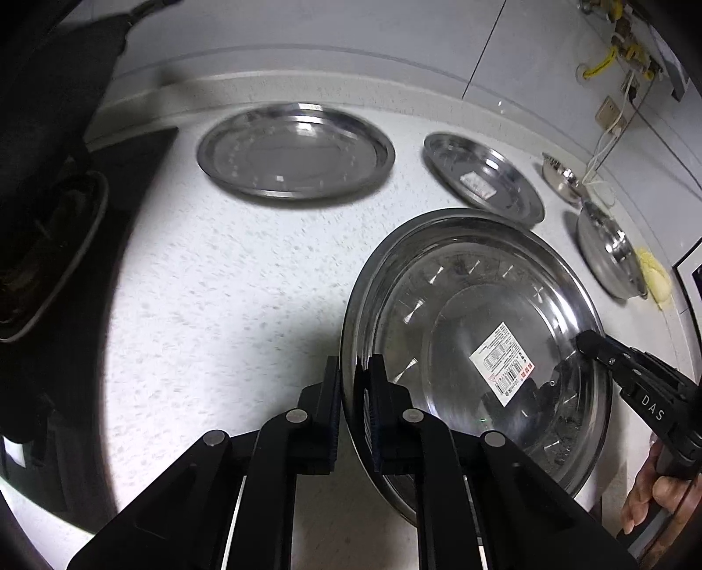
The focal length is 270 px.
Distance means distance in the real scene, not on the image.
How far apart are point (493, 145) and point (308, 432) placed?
511mm

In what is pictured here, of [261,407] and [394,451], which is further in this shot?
[261,407]

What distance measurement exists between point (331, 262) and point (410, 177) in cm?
14.2

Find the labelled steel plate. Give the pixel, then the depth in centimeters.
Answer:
[466,315], 16.0 centimeters

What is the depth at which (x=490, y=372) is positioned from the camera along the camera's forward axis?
0.15 metres

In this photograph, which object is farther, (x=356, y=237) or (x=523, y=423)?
(x=356, y=237)

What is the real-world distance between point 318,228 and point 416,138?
0.733ft

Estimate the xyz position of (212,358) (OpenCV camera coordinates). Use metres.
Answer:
(-0.078, 0.034, 0.133)

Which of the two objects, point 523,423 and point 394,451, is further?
point 523,423

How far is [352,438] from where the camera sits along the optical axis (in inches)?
4.05

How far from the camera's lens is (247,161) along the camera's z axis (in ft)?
0.72

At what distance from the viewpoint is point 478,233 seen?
0.585ft

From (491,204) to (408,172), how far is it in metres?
0.09

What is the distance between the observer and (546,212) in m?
0.30

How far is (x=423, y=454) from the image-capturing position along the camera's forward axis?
0.06m

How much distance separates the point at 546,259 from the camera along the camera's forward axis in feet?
0.58

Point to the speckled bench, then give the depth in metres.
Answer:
(246, 272), 0.163 metres

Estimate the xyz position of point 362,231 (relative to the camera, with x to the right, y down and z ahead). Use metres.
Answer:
(0.007, -0.050, 0.200)

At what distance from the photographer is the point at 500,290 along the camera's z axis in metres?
0.18
